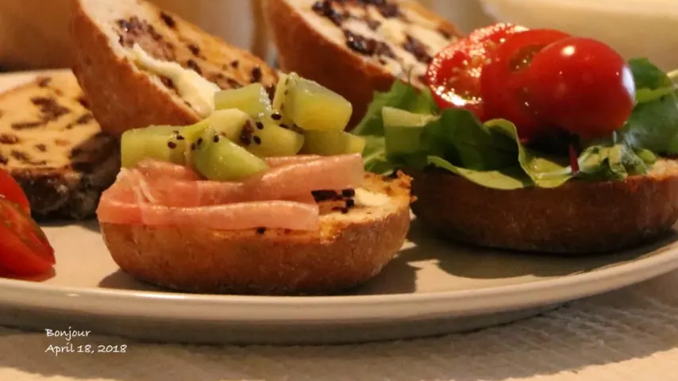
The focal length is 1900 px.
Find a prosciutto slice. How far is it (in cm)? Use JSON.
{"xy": [229, 199], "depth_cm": 38.8}
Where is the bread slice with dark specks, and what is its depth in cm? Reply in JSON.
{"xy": [161, 42], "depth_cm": 46.6}
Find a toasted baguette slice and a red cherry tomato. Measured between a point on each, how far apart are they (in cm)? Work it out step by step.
Toasted baguette slice: at (270, 251), depth: about 38.2 cm
Red cherry tomato: at (580, 86), depth: about 41.0 cm
Difference in the image plane: about 7.3 cm
Depth difference = 41.0 - 38.2 = 2.8 cm
Distance = sqrt(difference in the image plane^2 + depth difference^2) = sqrt(7.3^2 + 2.8^2) = 7.8 cm
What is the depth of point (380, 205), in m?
0.404
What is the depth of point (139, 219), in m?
0.383
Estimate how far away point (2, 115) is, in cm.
46.7
